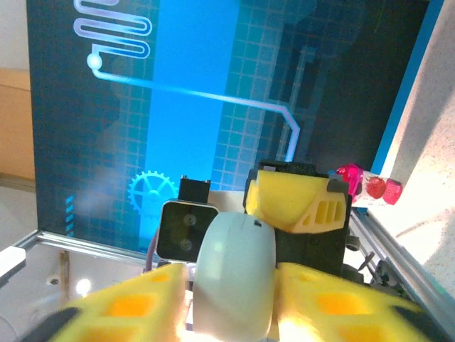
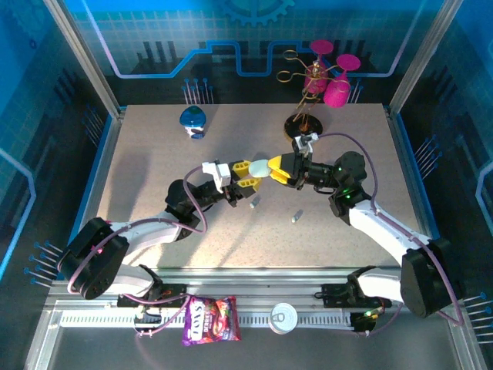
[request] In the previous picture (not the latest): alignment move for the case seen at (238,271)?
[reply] Right: 0.2 cm; up: 0.8 cm
